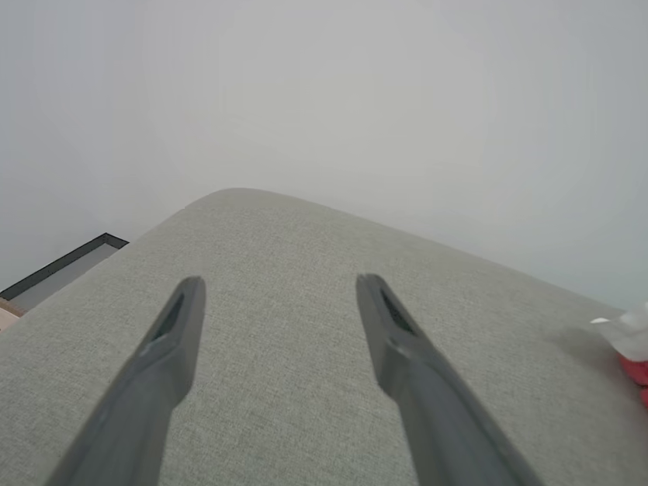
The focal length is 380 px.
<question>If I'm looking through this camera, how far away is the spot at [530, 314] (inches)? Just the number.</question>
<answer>15.6</answer>
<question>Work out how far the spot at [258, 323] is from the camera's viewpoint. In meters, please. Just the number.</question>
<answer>0.301</answer>
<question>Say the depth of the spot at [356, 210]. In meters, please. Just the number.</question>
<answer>0.677</answer>
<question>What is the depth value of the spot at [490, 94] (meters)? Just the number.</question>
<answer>0.555</answer>
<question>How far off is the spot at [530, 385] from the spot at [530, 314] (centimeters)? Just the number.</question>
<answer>10.7</answer>
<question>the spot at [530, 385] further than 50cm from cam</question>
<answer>Nope</answer>
